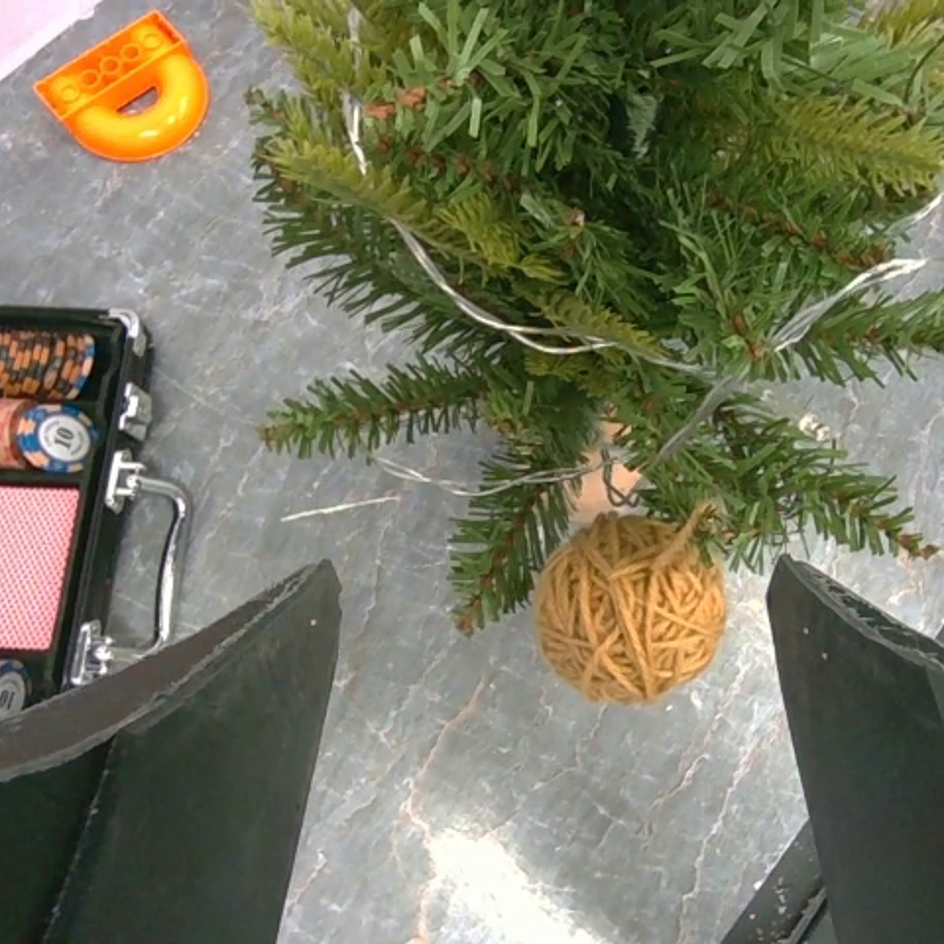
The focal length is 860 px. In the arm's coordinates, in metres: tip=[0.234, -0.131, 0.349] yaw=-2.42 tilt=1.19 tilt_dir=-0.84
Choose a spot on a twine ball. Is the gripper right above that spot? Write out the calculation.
Twine ball: at (632, 608)
Where the gripper would land: (562, 639)
Error right in the image: about 0.018 m
Error up in the image: about 0.007 m
Image right, in the arm's axes = (cos(yaw), sin(yaw)) = (cos(-2.42), sin(-2.42)) = (-0.751, -0.661)
Image up, in the arm's axes = (-sin(yaw), cos(yaw)) = (0.661, -0.751)
Move = error right * image right + error up * image up = 0.018 * (-0.751, -0.661) + 0.007 * (0.661, -0.751) = (-0.009, -0.017) m
New position = tip + move = (0.234, -0.131) + (-0.009, -0.017) = (0.225, -0.148) m
Length of the move = sqrt((-0.009)^2 + (-0.017)^2) = 0.019 m
Lined up (within 0.02 m)? 0.019 < 0.02, so yes
